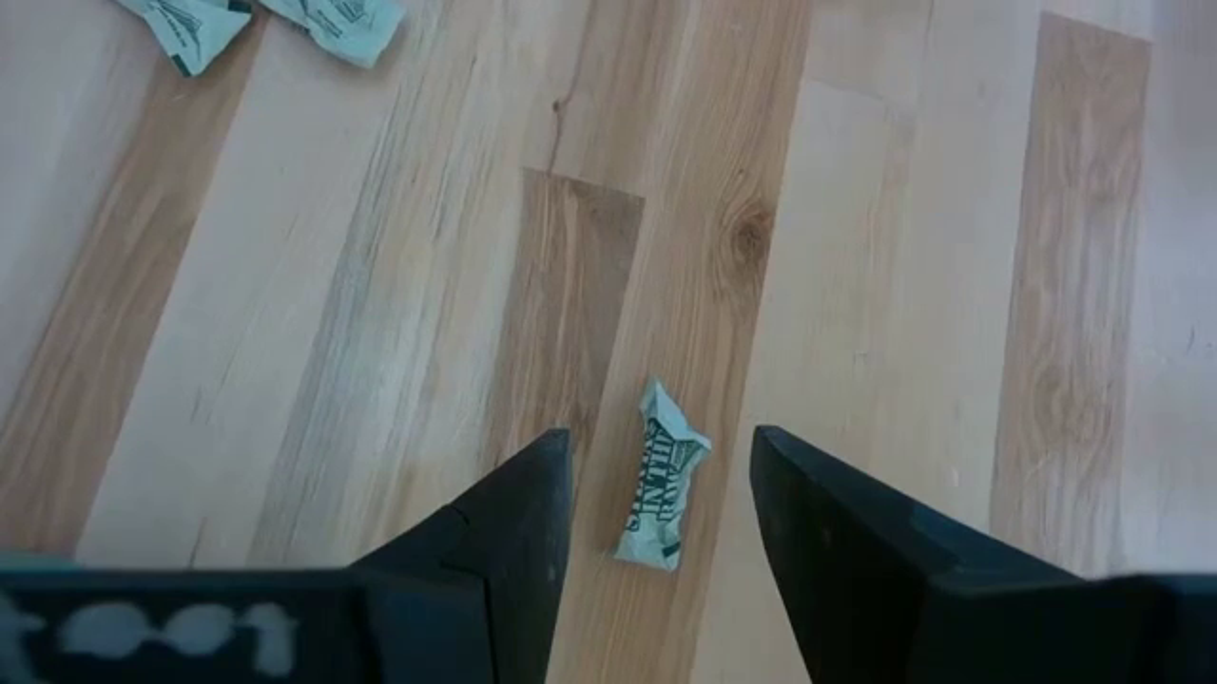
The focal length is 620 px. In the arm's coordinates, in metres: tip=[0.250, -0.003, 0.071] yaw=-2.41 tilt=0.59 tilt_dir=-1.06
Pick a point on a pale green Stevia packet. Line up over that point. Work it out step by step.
Pale green Stevia packet: pixel (677, 447)
Where the gripper would land: (612, 470)
Gap right in the image ≈ 0.016 m
Gap up in the image ≈ 0.006 m
Image right, in the arm's axes = (cos(yaw), sin(yaw)) = (cos(-2.41), sin(-2.41)) = (-0.744, -0.668)
Image up, in the arm's axes = (-sin(yaw), cos(yaw)) = (0.668, -0.744)
Move = gap right × image right + gap up × image up = 0.016 × (-0.744, -0.668) + 0.006 × (0.668, -0.744) = (-0.008, -0.015) m
Target = tip + move = (0.250, -0.003) + (-0.008, -0.015) = (0.242, -0.018) m
Length of the move = √((-0.008)² + (-0.015)²) = 0.017 m
Lined up before the move (within 0.02 m)? 0.017 < 0.02, so yes
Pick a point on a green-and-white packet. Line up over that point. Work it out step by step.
Green-and-white packet: pixel (352, 44)
Where the gripper would land: (612, 470)
Gap right in the image ≈ -0.083 m
Gap up in the image ≈ 0.129 m
Image right, in the arm's axes = (cos(yaw), sin(yaw)) = (cos(-2.41), sin(-2.41)) = (-0.744, -0.668)
Image up, in the arm's axes = (-sin(yaw), cos(yaw)) = (0.668, -0.744)
Move = gap right × image right + gap up × image up = -0.083 × (-0.744, -0.668) + 0.129 × (0.668, -0.744) = (0.148, -0.041) m
Target = tip + move = (0.250, -0.003) + (0.148, -0.041) = (0.398, -0.044) m
Length of the move = √(0.148² + (-0.041)²) = 0.154 m
Lined up before the move (within 0.02 m)? 0.154 ≥ 0.02, so no
